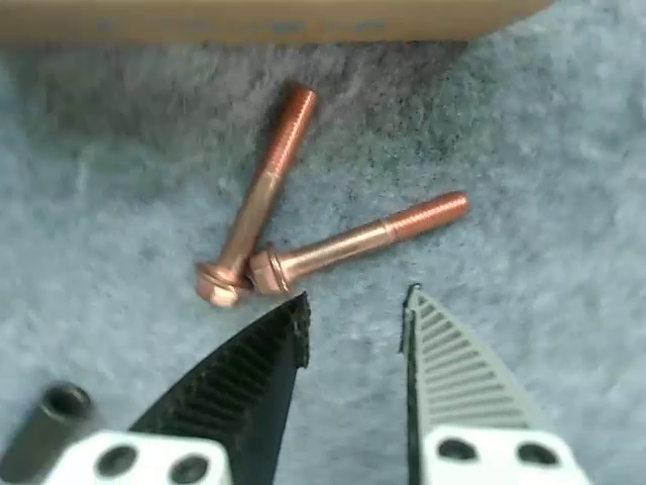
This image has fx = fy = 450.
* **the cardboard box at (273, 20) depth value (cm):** 11
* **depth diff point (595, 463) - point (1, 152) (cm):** 4
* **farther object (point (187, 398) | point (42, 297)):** point (42, 297)
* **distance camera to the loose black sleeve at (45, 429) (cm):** 15
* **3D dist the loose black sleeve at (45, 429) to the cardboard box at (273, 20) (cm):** 14
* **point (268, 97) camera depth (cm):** 15
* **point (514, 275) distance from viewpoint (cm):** 16
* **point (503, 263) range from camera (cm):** 16
